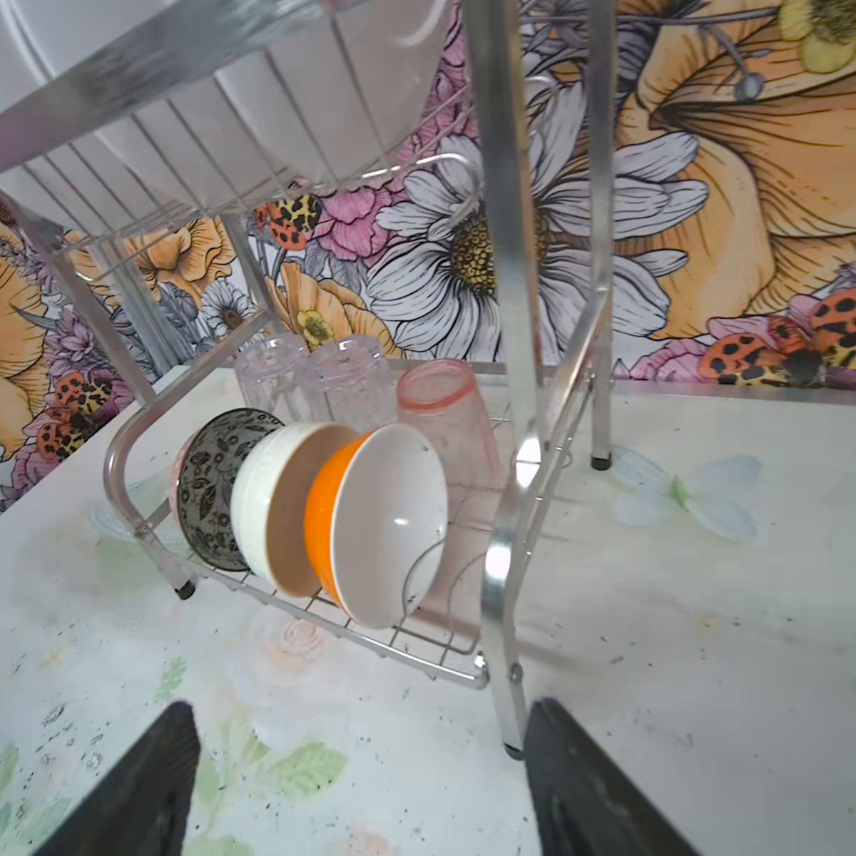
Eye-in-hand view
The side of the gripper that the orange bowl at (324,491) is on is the left.
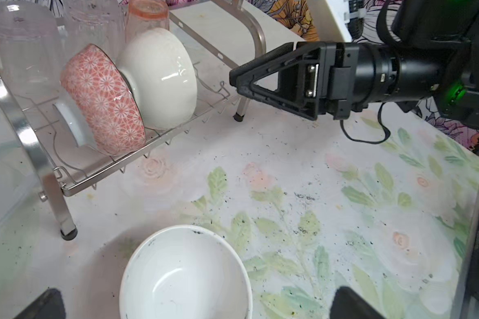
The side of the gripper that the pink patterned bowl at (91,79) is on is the left.
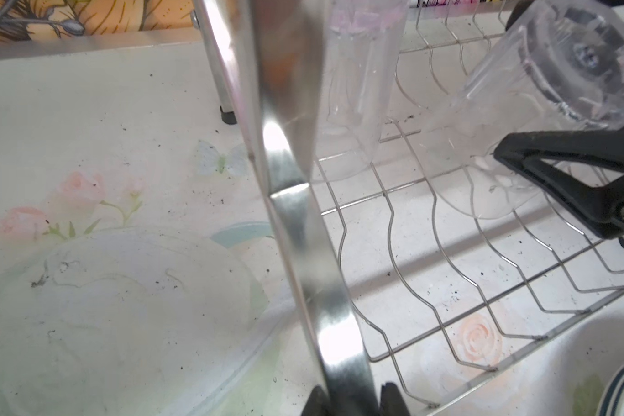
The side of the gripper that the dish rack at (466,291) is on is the right.
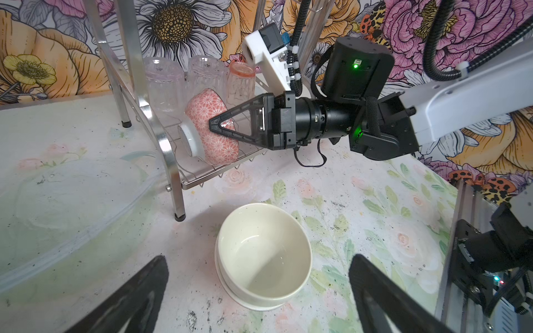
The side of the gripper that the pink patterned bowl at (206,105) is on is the left.
